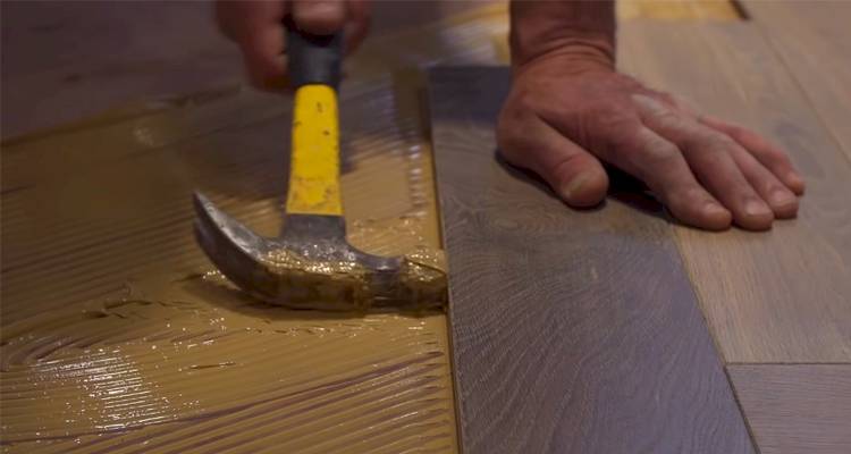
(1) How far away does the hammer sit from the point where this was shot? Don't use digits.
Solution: Sixty-four centimetres.
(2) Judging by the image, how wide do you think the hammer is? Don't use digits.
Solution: Twelve centimetres.
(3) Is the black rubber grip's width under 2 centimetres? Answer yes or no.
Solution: No.
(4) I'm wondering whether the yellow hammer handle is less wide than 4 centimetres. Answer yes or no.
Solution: Yes.
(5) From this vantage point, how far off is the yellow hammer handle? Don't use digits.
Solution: Sixty-six centimetres.
